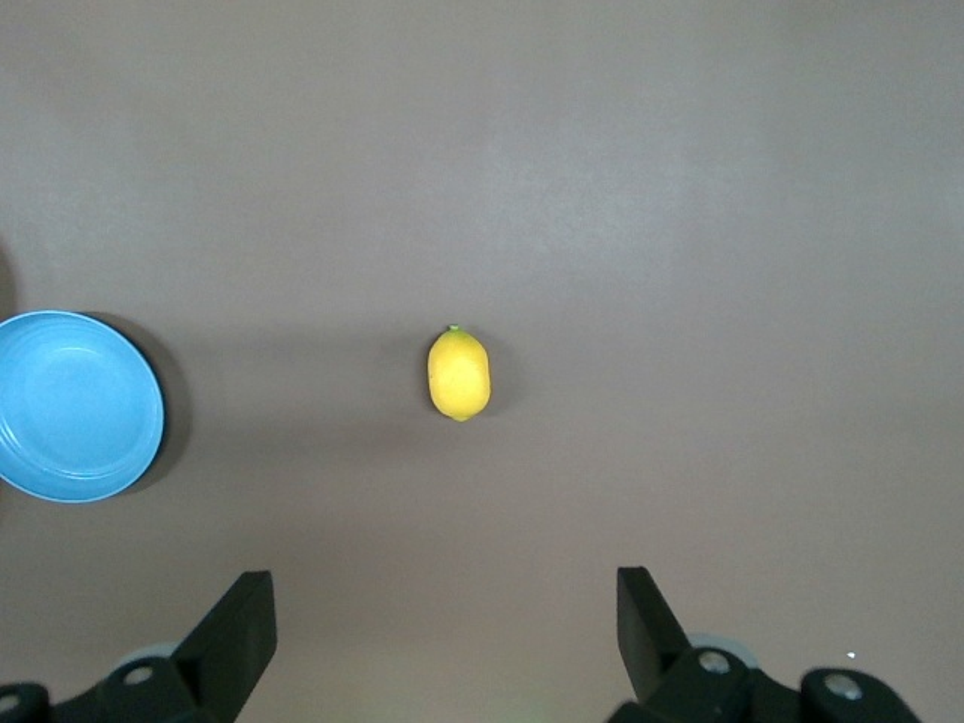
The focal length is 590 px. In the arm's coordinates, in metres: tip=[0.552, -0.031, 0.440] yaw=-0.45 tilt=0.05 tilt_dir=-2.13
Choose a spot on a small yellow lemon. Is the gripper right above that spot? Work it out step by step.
Small yellow lemon: pixel (458, 374)
Going straight down, the gripper lands at: (471, 361)
Error right in the picture ≈ -0.012 m
Error up in the picture ≈ -0.012 m
Picture right, in the arm's axes = (cos(yaw), sin(yaw)) = (cos(-0.45), sin(-0.45)) = (0.900, -0.435)
Picture up, in the arm's axes = (-sin(yaw), cos(yaw)) = (0.435, 0.900)
Move = error right × picture right + error up × picture up = -0.012 × (0.900, -0.435) + (-0.012) × (0.435, 0.900) = (-0.016, -0.006) m
Goal = tip + move = (0.552, -0.031) + (-0.016, -0.006) = (0.536, -0.037) m
Distance to move = √((-0.016)² + (-0.006)²) = 0.017 m
Lined up (within 0.02 m)? 0.017 < 0.02, so yes
